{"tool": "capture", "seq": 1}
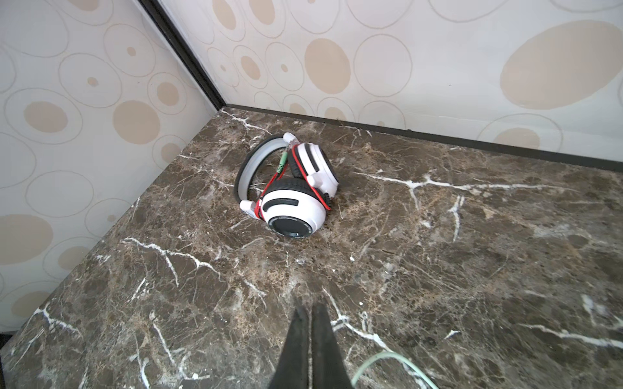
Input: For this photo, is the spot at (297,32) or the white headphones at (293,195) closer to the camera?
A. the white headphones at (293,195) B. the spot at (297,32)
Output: A
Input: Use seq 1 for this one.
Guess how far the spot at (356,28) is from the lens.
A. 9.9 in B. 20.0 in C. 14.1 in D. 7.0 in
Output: C
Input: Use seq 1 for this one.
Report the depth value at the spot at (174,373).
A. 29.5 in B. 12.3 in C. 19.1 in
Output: B
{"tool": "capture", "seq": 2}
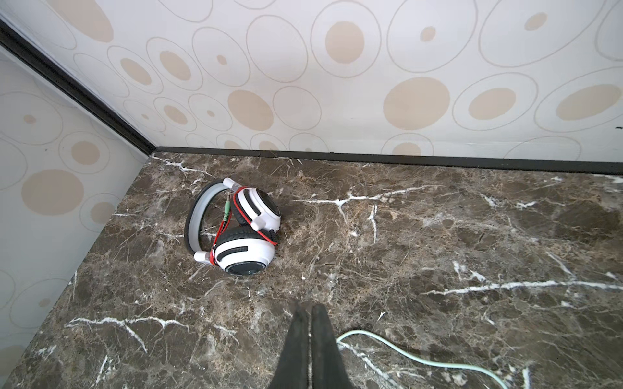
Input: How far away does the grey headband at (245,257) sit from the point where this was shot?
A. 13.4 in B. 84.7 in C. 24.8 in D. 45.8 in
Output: A
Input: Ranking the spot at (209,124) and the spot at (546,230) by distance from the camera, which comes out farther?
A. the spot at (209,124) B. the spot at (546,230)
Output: A
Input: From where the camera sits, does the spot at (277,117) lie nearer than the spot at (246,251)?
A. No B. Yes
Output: A
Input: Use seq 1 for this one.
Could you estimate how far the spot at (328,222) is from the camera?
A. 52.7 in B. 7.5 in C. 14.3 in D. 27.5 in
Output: C
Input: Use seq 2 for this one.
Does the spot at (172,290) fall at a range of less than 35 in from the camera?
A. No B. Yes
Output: B
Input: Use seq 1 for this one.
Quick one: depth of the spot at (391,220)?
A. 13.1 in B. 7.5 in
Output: A
